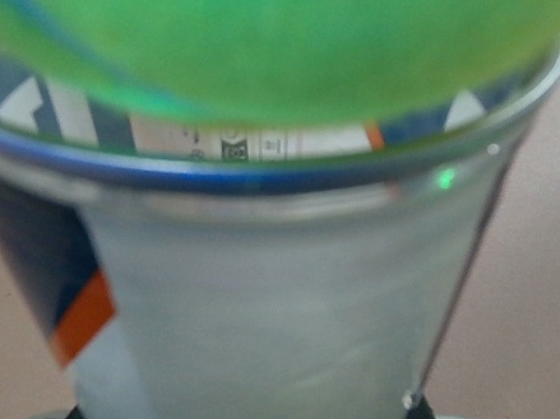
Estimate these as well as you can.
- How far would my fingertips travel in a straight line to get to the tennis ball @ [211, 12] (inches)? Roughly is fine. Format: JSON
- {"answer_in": 5}
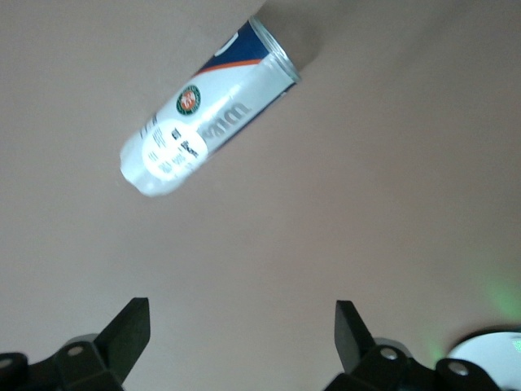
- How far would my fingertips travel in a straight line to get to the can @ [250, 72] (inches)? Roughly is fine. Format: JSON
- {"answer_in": 8}
